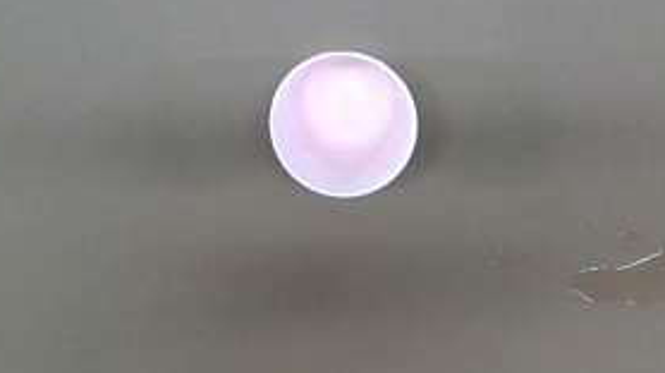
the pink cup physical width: 0.083 m.
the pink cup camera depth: 0.556 m.
